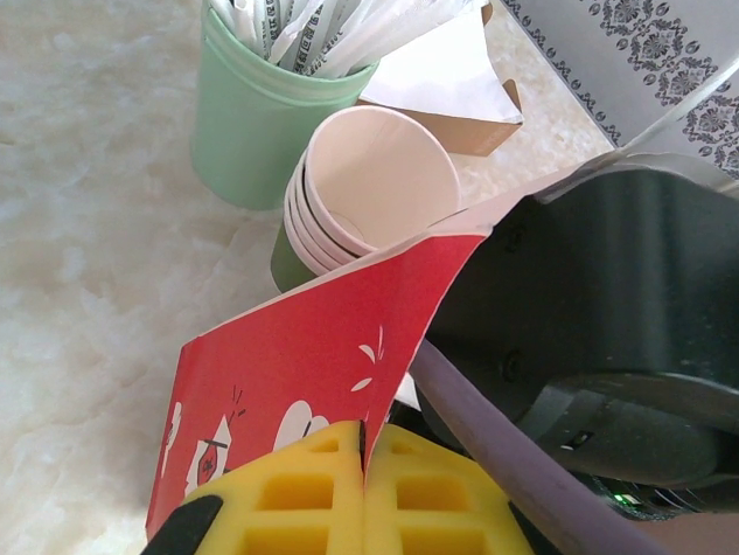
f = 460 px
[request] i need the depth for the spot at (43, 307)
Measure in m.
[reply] 0.295 metres.
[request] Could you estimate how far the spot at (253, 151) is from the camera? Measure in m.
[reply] About 0.302 metres from the camera.
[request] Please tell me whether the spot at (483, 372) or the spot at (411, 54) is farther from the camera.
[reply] The spot at (411, 54).
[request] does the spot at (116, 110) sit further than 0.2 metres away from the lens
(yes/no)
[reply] yes
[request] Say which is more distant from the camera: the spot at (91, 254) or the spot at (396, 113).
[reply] It would be the spot at (91, 254).
